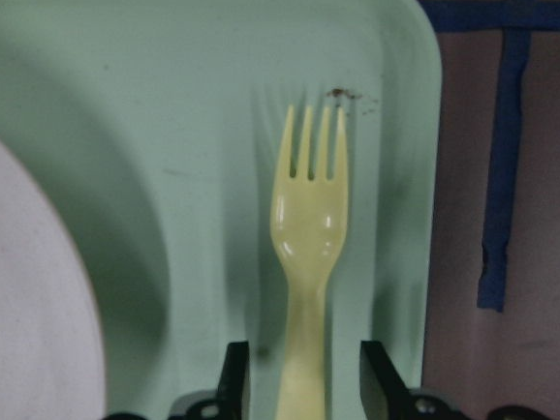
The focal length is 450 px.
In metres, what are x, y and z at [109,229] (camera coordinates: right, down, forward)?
(-0.057, 0.007, 0.149)

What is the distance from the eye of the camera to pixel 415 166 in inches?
5.97

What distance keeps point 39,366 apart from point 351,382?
0.111m

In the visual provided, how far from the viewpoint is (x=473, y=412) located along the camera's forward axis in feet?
0.573

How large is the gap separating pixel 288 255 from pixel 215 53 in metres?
0.070

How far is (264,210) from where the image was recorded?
15.3cm

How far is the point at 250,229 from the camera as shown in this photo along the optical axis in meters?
0.153

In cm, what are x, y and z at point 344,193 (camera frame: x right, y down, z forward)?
(2.1, -0.6, 15.0)

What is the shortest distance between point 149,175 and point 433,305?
110 millimetres

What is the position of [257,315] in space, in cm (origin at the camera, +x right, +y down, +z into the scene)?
(-0.8, 3.7, 16.0)

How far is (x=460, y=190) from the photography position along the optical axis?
6.23 inches

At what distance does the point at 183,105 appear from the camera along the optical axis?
0.145 m

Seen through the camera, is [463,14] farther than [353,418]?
No

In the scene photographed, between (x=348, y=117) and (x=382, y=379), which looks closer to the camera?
(x=382, y=379)

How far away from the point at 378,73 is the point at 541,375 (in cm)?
13.1

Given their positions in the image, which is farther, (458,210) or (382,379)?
(458,210)

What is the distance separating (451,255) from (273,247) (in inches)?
2.50

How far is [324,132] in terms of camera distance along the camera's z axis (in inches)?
5.86

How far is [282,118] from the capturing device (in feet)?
0.489

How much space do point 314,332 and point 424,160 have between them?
2.73 inches

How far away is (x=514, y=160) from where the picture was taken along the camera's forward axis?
15.9cm
